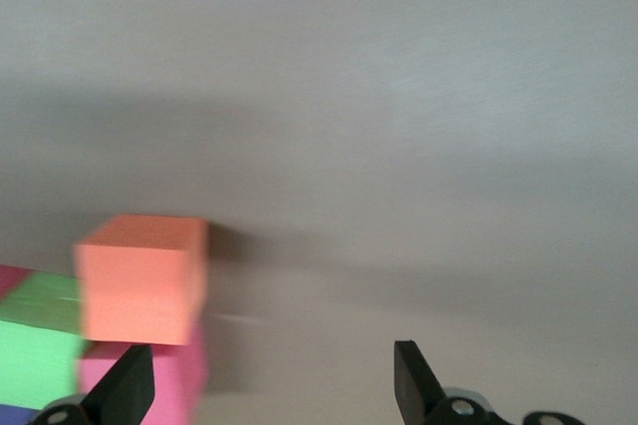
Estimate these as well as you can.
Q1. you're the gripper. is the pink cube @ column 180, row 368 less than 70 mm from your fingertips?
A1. no

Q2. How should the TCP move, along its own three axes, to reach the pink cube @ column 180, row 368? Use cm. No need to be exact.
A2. left 7, down 6, forward 9

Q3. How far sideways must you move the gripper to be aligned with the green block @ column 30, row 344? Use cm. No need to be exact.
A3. left 15

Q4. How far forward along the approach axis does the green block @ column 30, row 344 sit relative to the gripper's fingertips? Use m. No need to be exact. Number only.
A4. 0.08

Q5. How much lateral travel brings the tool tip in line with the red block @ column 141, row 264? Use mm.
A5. left 79

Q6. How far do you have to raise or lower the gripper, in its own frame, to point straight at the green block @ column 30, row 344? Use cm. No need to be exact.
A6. down 4

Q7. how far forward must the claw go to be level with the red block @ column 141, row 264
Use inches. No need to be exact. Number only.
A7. 3

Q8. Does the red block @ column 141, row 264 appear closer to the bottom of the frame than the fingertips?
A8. no

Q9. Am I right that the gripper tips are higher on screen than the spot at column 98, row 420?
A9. yes

